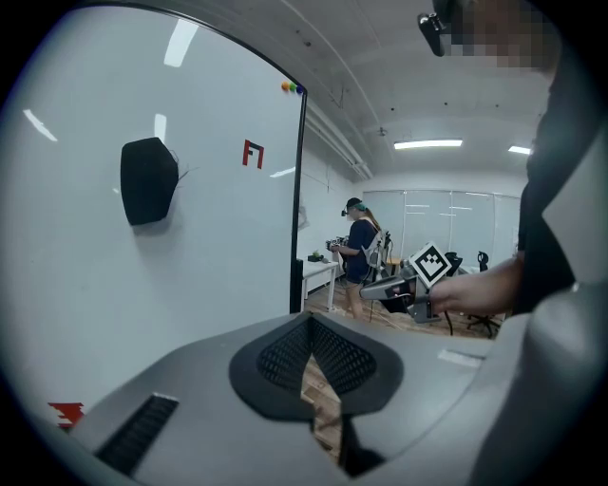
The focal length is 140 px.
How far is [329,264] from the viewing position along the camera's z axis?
204.6 centimetres

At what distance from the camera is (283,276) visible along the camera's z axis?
38.4cm

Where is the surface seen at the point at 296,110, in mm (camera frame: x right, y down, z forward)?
(-26, -404, 349)

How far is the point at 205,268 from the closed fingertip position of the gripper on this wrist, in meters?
0.22

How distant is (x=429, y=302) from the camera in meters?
0.21

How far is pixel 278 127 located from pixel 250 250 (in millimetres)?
320

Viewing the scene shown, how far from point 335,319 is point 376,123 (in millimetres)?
3243

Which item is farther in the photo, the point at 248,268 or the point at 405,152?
the point at 405,152

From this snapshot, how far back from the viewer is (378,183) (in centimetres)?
322.3

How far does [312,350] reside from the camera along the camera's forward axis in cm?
9.7

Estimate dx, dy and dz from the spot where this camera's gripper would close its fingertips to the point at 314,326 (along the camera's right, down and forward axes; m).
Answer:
(-0.001, 0.008, -0.014)

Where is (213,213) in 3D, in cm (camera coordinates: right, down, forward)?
(-16.7, -5.2, 23.1)

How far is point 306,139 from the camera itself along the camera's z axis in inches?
83.93

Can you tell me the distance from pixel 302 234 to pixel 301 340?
223.1 centimetres

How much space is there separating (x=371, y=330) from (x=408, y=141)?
3.10 meters

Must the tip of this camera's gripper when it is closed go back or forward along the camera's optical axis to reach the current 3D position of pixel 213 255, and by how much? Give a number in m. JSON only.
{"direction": "forward", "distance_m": 0.128}

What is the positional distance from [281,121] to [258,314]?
509 mm

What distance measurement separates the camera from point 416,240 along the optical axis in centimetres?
279.2

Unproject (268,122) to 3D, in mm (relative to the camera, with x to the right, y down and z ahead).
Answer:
(-91, -293, 287)

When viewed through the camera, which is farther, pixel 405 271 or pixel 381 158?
pixel 381 158

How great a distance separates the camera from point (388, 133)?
2.22 metres

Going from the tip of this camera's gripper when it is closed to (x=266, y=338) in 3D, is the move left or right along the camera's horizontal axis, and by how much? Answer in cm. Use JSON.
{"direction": "left", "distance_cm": 3.0}

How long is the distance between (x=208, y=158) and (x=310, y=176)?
2.33 meters

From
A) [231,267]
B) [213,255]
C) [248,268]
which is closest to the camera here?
[213,255]

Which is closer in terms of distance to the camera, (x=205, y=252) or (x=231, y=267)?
(x=205, y=252)

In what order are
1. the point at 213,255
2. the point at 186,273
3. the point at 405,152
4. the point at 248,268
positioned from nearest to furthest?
the point at 186,273 < the point at 213,255 < the point at 248,268 < the point at 405,152

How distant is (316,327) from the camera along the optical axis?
0.307 ft
